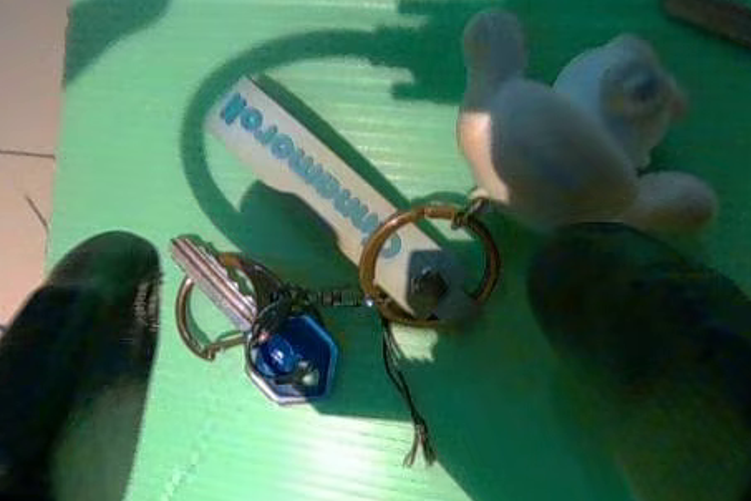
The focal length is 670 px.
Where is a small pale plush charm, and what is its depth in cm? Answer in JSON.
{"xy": [557, 155], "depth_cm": 11.0}
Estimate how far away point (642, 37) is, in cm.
12.5
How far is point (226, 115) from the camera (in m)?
0.14
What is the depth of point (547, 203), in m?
0.11
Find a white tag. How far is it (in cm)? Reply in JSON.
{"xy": [289, 158], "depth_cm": 13.5}
